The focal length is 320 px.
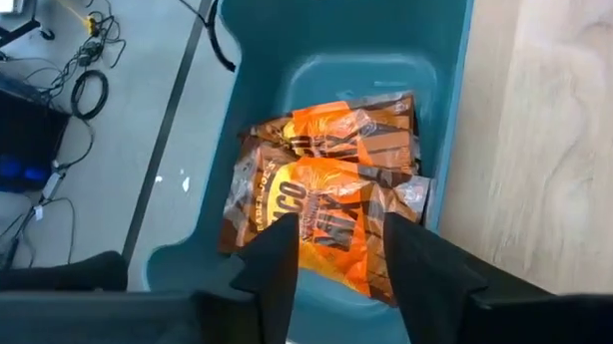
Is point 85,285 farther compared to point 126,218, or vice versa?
point 126,218

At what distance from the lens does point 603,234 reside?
0.519ft

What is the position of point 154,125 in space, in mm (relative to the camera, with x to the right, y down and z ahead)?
(-751, -231, 1606)

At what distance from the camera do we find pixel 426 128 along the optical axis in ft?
0.663

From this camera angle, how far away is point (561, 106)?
0.583ft

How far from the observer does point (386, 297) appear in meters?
0.167

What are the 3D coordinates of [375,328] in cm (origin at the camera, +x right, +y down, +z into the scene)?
(3.8, 8.6, 17.6)

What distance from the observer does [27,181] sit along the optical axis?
180.5 centimetres

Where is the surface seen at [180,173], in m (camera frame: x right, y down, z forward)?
(-0.565, 0.009, 1.455)

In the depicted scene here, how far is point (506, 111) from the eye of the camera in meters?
0.189

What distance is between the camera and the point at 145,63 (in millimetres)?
1747

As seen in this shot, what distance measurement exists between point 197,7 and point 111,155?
2.907ft

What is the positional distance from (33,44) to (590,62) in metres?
3.081

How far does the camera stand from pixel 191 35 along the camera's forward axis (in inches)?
64.59

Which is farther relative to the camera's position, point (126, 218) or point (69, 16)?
point (69, 16)

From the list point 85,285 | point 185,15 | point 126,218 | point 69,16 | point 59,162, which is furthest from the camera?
point 69,16

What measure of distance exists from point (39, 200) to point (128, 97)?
2.711ft

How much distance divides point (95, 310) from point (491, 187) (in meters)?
0.197

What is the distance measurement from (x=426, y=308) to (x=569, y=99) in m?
0.171

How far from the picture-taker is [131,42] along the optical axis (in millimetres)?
1843

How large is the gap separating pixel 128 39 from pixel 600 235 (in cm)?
221.3

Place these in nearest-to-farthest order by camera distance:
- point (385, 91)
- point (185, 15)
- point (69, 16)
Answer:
point (385, 91), point (185, 15), point (69, 16)

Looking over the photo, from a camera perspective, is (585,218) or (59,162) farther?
(59,162)
